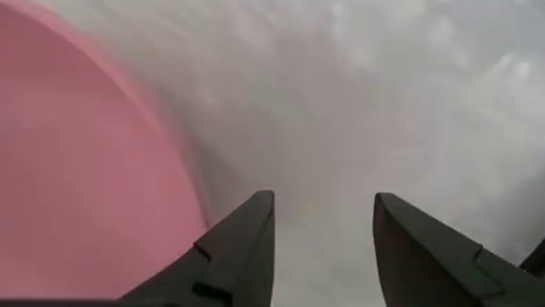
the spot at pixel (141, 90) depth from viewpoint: 160 mm
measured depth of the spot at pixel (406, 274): 83 mm
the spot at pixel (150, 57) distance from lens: 174 mm
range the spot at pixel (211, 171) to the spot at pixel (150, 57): 52 mm
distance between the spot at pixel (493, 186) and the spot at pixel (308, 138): 77 mm
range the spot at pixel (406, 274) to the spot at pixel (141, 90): 116 mm
